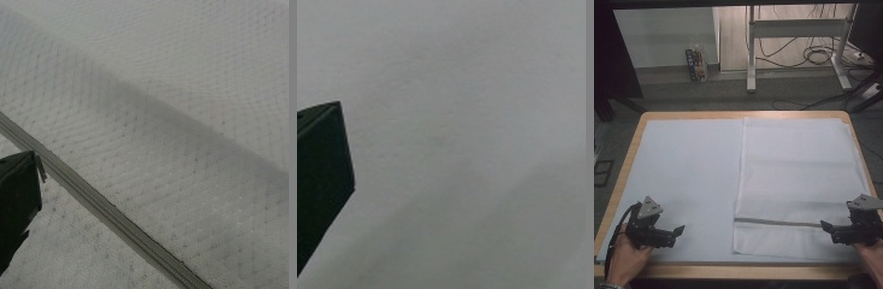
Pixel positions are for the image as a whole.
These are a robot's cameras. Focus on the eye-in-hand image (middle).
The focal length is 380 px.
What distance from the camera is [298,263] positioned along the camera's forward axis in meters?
0.08

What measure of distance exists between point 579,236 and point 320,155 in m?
0.09

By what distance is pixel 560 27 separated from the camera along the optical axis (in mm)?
155

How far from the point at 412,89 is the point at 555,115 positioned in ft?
0.19

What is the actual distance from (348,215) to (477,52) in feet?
0.26

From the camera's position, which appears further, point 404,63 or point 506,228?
point 404,63

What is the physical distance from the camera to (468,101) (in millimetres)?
147

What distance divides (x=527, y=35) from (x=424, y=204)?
8.2 cm

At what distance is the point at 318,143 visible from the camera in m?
0.09

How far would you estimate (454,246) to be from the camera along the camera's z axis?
0.416ft

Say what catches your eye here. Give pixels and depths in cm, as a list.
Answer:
- bare pale sheet (499, 92): 14.6 cm

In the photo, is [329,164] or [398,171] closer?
[329,164]

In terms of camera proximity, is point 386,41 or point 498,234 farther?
point 386,41

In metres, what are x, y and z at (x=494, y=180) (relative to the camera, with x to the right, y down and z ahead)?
(0.019, 0.013, 0.133)

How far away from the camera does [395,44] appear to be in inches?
6.38

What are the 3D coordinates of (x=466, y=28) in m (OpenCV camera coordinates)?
(0.011, -0.050, 0.161)

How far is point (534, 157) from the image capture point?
13.4 centimetres

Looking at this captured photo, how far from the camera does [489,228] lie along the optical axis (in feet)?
0.42
